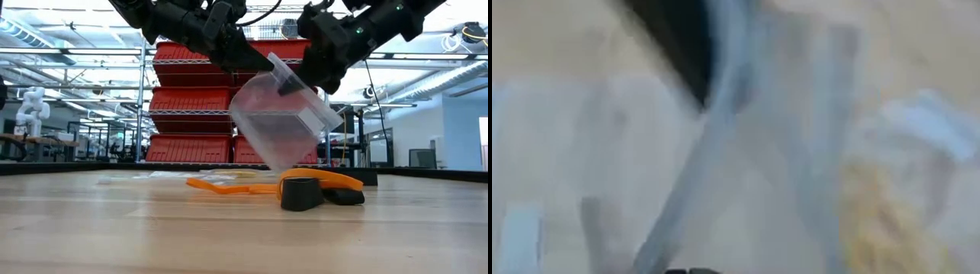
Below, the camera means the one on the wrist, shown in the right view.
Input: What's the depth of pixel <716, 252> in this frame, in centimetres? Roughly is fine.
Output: About 27 cm from the camera.
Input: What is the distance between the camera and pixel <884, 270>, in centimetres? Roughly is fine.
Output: Looks like 28 cm.
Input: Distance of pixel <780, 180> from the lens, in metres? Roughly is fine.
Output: I'd say 0.31 m.
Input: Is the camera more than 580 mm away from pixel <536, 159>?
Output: No
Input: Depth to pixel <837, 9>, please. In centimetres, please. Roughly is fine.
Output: 44 cm or so.
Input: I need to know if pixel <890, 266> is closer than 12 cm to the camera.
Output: No
